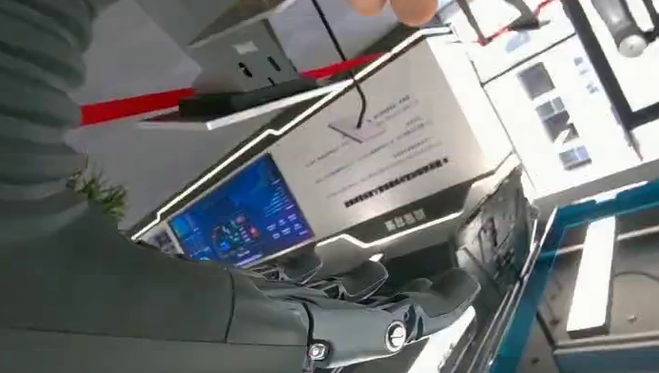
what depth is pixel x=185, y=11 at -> 104.1 cm.
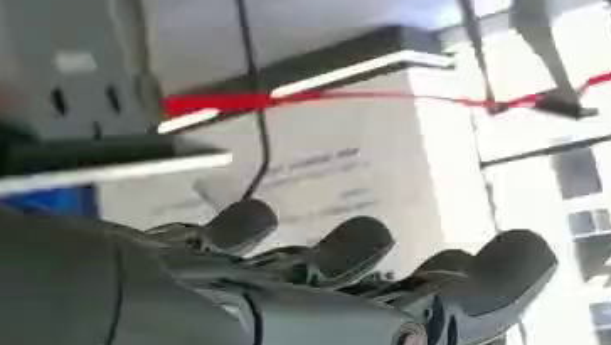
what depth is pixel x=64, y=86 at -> 111.1 cm.
